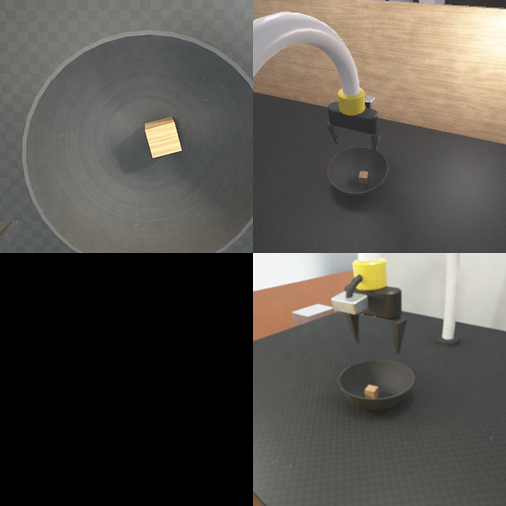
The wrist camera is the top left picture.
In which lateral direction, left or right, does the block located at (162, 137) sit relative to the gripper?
Right
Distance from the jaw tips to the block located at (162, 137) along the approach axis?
11.6 centimeters
